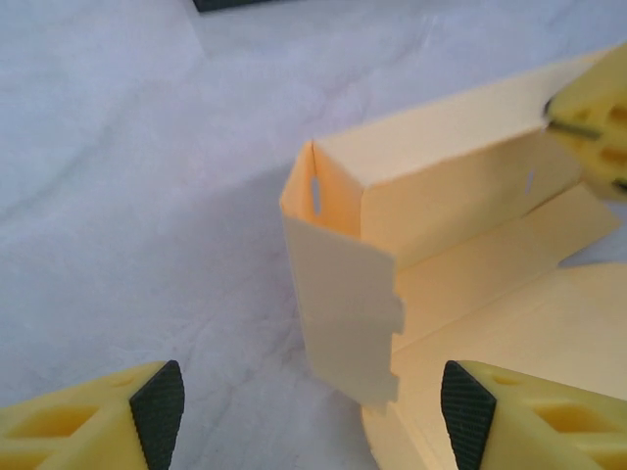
What is the distance between the camera and pixel <276, 209>? Give it in centimetres.
Answer: 24.7
I need the actual distance from pixel <479, 45> to pixel <26, 423>, not the on-screen one. Give it in centimetres.
Answer: 41.3
whether pixel <26, 423> is farther from the viewer than pixel <183, 417>
Answer: no
what is distance of pixel <523, 246> to the camera
Give it in centimetres.
Answer: 24.2
Pixel <502, 342> is how far from pixel <523, 246>? Give it in centimetres.
Answer: 6.8
Estimate depth: pixel <479, 45>. Give it in centimetres.
Answer: 35.4
does pixel <502, 342> exceed 51 cm in distance from the camera
Answer: no
How far away from the viewer does pixel <335, 111> sit? Give it in centimetres.
Answer: 29.6
